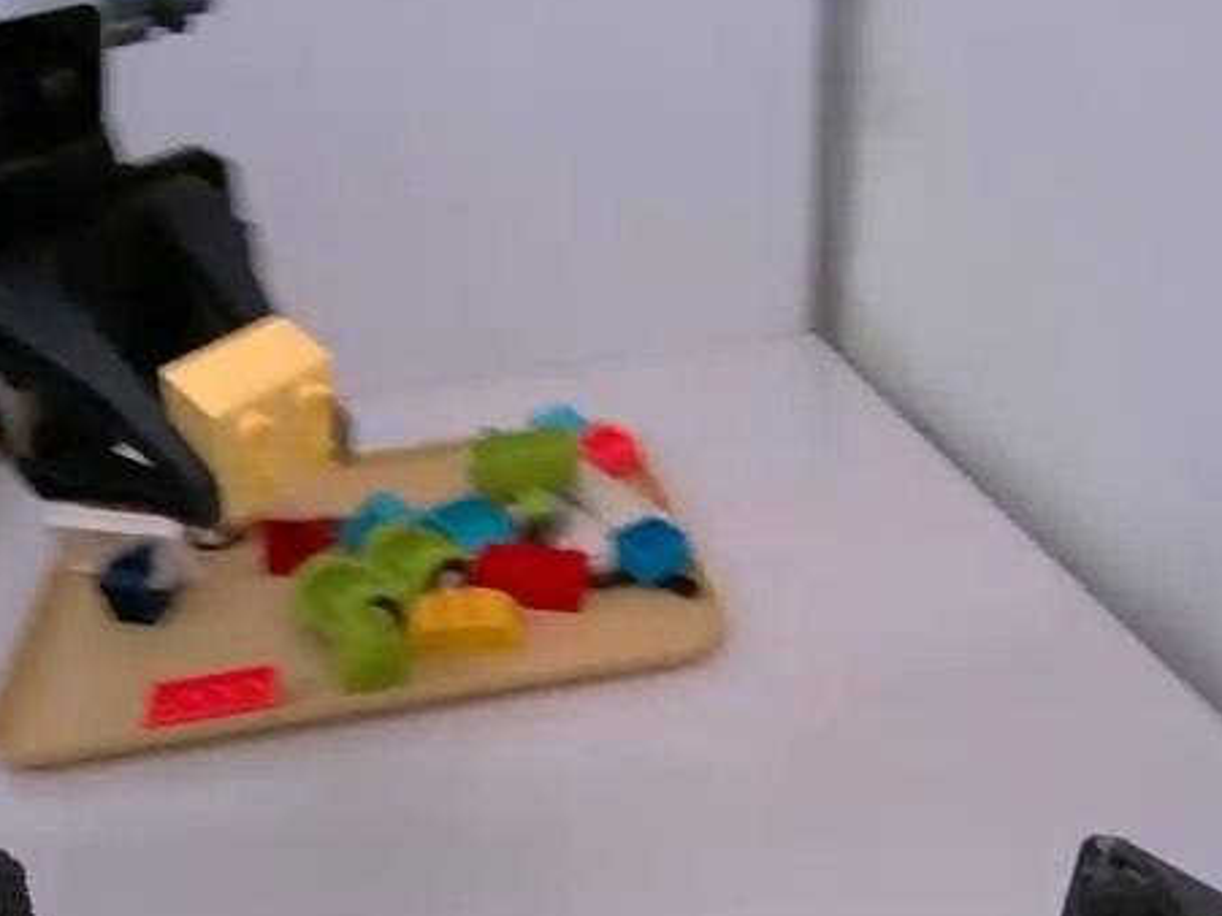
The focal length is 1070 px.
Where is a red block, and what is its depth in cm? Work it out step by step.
Location: (543, 575)
Edges: (472, 571), (588, 582)
Apparent size = √((588 - 472)² + (582 - 571)²) = 117 px
Actual size ≈ 6.5 cm
Distance from the camera = focal length × actual size / apparent size = 1070 × 6.5 / 117 = 59.4 cm
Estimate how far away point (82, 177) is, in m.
0.270
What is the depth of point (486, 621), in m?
0.548
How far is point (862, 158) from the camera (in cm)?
81.7
